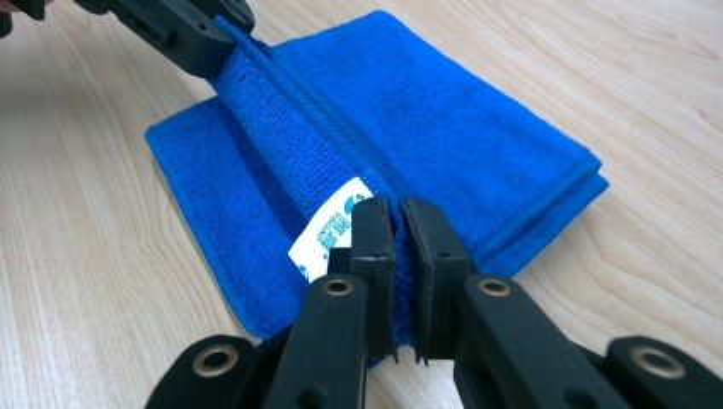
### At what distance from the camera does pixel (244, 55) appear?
About 13.1 centimetres.

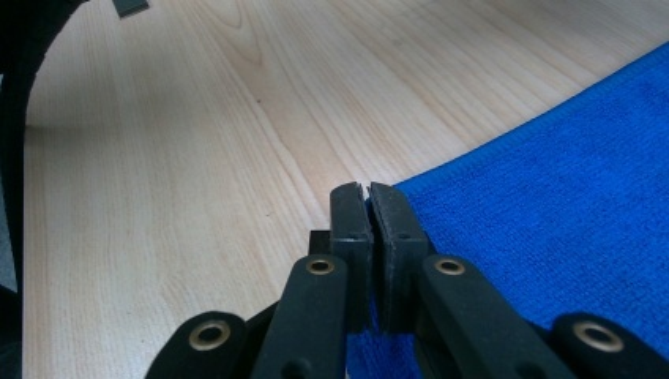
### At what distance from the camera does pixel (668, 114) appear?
About 13.0 centimetres.

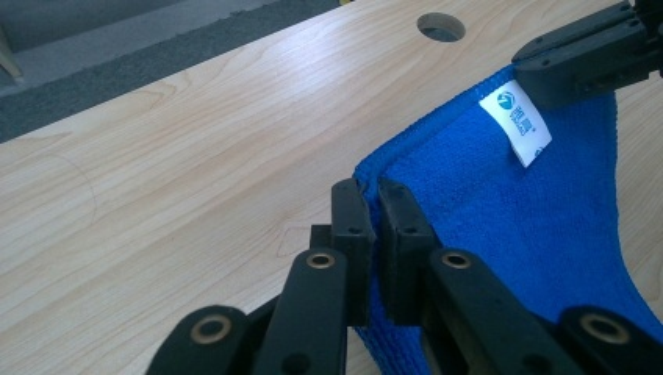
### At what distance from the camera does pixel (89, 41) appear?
About 118.2 centimetres.

